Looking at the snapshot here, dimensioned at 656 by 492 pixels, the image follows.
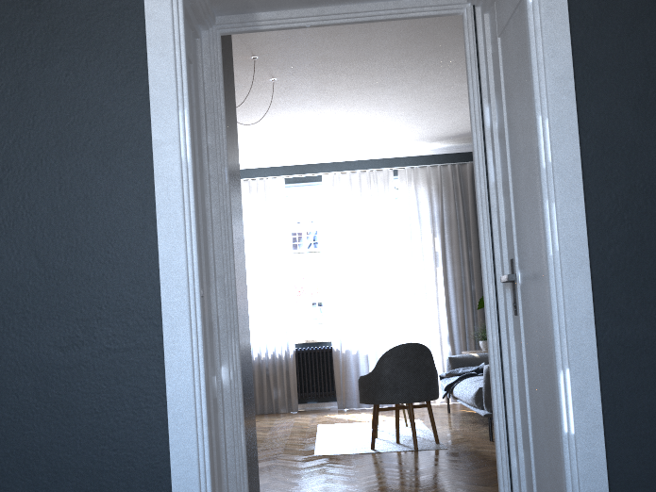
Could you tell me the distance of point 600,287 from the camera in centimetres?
233

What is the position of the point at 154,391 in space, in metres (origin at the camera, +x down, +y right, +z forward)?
(0.41, -0.49, 2.31)

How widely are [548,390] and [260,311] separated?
718 centimetres

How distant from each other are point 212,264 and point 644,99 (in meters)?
1.62

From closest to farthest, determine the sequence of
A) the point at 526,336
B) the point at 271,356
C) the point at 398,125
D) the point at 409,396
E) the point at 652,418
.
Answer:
the point at 652,418, the point at 526,336, the point at 409,396, the point at 398,125, the point at 271,356

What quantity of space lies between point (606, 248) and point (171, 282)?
1201 mm

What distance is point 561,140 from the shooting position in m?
2.34

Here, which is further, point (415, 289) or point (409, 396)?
point (415, 289)

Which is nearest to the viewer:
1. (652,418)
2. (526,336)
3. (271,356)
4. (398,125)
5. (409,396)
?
(652,418)

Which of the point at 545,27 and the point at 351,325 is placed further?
the point at 351,325

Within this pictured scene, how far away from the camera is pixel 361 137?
9168mm

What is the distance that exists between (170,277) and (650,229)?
133 centimetres

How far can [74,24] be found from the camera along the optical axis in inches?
94.9

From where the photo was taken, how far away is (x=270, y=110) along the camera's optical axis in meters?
7.79

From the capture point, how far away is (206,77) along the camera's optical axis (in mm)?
3326

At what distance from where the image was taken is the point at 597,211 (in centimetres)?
235

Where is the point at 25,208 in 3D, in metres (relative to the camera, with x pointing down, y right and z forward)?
(-0.11, -0.86, 2.36)

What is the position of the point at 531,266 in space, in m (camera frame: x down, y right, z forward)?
(0.07, 0.69, 2.88)

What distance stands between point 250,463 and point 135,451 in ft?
5.75

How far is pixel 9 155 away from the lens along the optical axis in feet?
7.79

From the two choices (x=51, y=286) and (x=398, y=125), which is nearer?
(x=51, y=286)

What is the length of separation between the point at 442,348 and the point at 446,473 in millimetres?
4517

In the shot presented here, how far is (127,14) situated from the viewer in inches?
95.0
